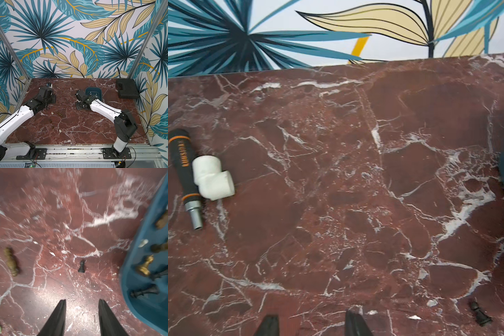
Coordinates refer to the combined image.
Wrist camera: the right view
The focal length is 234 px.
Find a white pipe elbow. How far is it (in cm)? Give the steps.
Location: (213, 179)
Opposite edges: (205, 155), (219, 199)
Apparent size = √((219 − 205)² + (199 − 155)²) = 46 px
True size ≈ 6.3 cm
Distance from the camera = focal length × true size / apparent size = 234 × 6.3 / 46 = 32.0 cm
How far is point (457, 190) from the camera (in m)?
0.338
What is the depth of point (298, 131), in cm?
39.0
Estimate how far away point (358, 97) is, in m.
0.414
